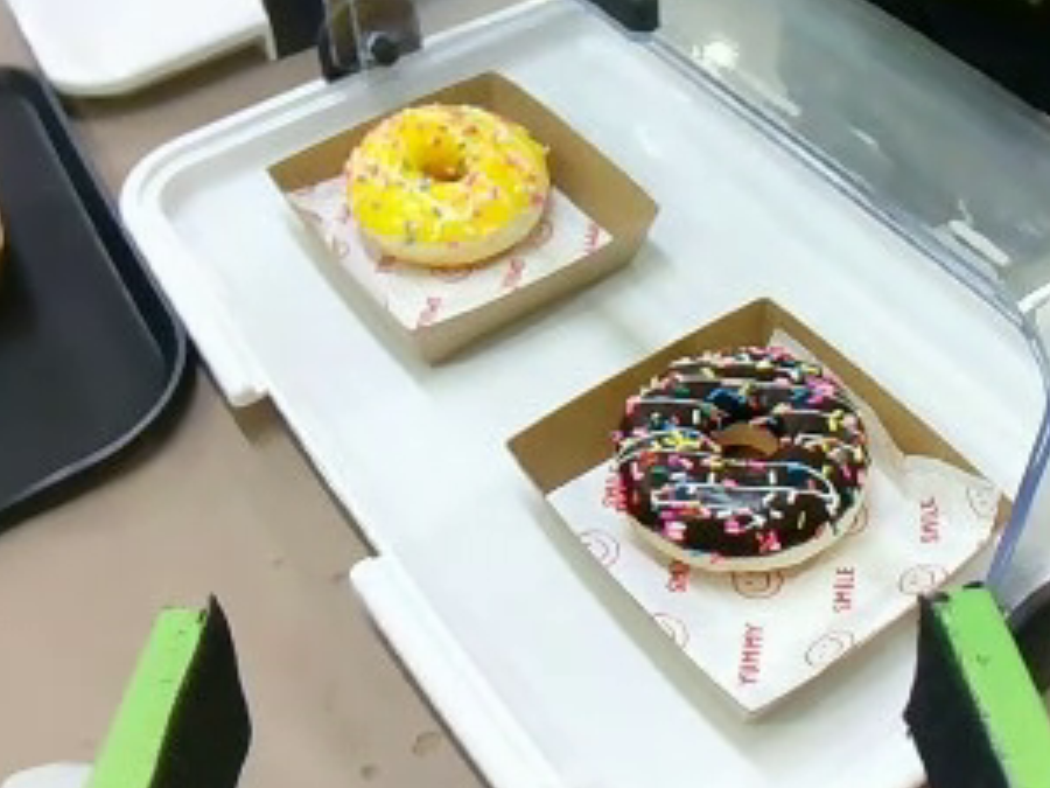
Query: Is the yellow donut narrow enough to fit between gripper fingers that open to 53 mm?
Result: no
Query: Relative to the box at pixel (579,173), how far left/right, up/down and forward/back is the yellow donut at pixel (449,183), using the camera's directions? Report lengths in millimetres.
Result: left by 58, down by 6, back by 22
